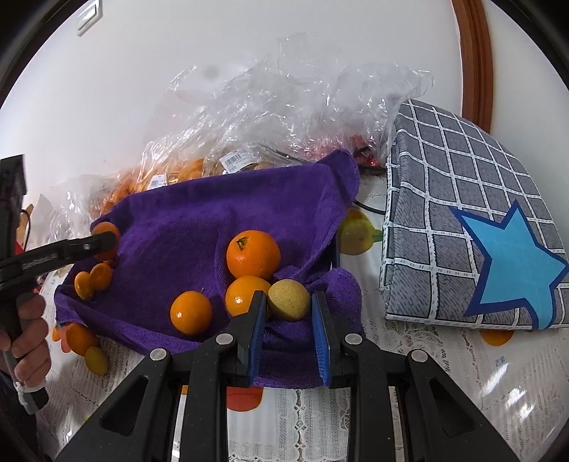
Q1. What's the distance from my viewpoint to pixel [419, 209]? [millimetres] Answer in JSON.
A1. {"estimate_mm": 177}

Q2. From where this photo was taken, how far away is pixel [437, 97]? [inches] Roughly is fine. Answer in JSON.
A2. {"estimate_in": 12}

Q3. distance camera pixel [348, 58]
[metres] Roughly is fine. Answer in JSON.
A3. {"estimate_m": 0.17}

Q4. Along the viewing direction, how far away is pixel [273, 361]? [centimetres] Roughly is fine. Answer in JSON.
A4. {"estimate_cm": 10}

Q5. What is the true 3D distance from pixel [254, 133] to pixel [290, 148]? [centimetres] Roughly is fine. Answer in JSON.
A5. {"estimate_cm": 6}

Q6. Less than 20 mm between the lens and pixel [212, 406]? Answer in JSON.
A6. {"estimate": false}

